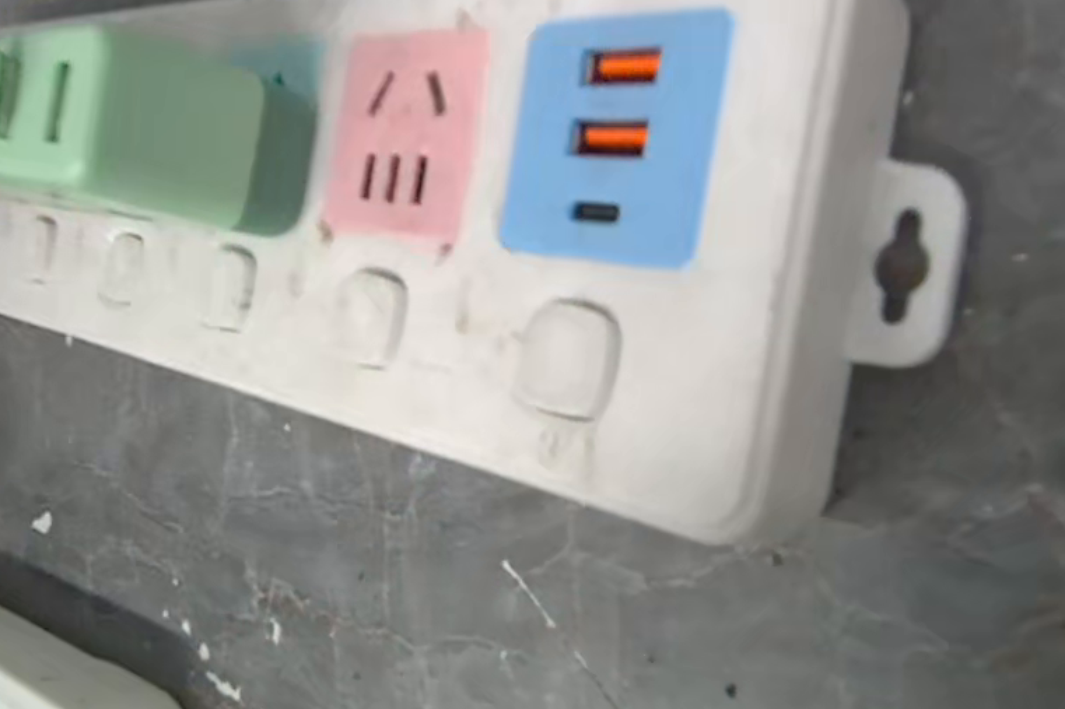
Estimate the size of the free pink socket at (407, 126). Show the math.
Physical size ≈ 3.4 cm
Opposite edges: (390, 236), (422, 32)
Size in the image = √((422 − 390)² + (236 − 32)²) = 206 px
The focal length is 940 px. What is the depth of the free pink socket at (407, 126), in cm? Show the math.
Distance = focal length × physical size ÷ size in the image = 940 × 3.4 ÷ 206 = 15.5 cm
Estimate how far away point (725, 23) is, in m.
0.127
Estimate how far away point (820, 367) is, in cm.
12.7
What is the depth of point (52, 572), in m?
0.283
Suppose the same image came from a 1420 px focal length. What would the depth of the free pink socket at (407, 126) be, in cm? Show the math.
Distance = focal length × physical size ÷ size in the image = 1420 × 3.4 ÷ 206 = 23.4 cm
